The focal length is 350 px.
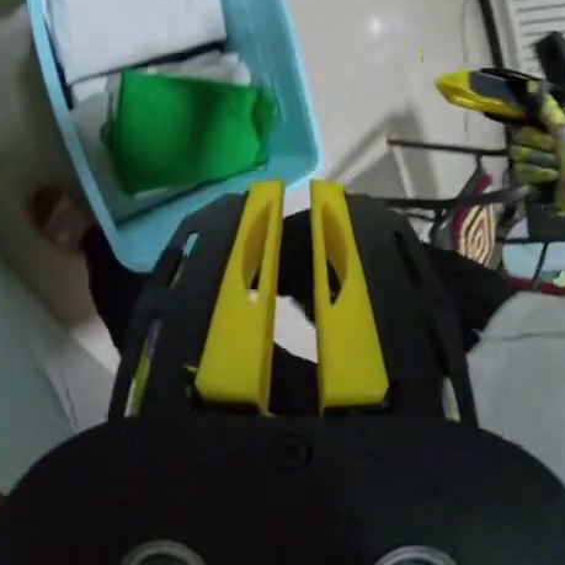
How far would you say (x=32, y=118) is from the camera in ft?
1.872

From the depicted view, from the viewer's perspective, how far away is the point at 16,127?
557 mm

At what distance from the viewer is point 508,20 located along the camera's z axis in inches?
56.81

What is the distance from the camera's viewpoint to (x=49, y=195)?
2.122 ft

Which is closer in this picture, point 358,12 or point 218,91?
point 218,91

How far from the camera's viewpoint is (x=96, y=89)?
0.469 m

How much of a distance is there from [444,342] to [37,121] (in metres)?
0.821

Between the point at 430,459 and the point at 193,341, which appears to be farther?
the point at 193,341

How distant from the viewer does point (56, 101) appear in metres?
0.363

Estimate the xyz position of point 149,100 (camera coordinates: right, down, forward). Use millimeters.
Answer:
(-235, -296, 514)

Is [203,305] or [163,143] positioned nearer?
[203,305]

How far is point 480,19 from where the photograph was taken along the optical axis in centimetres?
153.3

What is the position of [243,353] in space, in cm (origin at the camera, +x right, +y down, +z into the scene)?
(-0.8, 1.5, 7.5)

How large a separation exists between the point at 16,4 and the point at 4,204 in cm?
42.8

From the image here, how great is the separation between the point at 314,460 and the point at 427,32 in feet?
5.853

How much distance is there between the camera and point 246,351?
7.5 cm

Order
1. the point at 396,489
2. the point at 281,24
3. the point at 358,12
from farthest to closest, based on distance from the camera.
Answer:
the point at 358,12, the point at 281,24, the point at 396,489

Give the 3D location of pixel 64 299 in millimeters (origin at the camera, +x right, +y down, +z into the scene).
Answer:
(-497, 66, 730)

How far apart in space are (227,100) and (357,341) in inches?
24.41

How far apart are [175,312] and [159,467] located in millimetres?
37

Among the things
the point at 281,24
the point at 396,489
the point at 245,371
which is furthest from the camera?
the point at 281,24

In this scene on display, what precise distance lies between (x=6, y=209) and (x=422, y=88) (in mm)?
1581

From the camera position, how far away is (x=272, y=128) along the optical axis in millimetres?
633
